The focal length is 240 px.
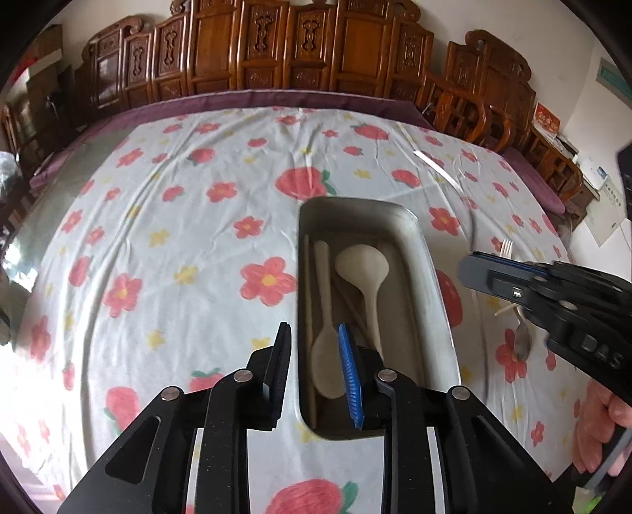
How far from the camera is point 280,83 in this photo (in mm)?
893

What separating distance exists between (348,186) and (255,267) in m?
0.181

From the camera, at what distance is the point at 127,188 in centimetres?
30.0

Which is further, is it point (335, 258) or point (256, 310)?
point (335, 258)

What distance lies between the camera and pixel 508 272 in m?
0.096

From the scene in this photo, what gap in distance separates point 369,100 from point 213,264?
104.9 cm

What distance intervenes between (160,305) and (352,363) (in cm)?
21.1

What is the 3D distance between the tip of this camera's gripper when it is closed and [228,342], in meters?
0.109

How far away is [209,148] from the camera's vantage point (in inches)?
14.39

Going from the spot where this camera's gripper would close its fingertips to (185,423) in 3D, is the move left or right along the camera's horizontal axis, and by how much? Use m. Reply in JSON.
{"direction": "left", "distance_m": 0.042}

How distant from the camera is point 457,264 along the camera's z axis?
0.905ft

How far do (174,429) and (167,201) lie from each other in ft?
1.054

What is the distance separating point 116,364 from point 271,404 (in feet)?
0.700

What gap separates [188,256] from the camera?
9.59 inches

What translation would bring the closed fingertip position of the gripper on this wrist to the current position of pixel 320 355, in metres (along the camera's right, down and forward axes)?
(0.005, 0.037, 0.064)

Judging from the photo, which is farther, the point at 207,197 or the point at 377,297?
the point at 207,197

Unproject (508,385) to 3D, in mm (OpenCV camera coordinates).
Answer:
(225, 135, 191)

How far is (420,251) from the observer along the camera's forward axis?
220 mm

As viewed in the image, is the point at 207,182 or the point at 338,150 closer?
the point at 207,182

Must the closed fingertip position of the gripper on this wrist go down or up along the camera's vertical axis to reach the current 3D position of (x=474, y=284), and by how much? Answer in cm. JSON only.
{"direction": "up", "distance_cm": 2.6}

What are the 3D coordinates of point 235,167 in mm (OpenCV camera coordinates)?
(-123, -155, 335)

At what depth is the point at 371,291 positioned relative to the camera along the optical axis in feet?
0.718

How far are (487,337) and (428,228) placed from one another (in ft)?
0.536

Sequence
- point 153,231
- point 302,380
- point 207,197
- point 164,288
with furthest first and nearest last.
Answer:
point 207,197
point 153,231
point 164,288
point 302,380

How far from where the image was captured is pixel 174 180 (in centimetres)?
31.3

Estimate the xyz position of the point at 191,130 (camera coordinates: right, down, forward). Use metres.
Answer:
(-0.264, -0.295, 0.407)

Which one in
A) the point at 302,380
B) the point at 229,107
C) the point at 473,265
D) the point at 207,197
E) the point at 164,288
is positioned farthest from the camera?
the point at 229,107
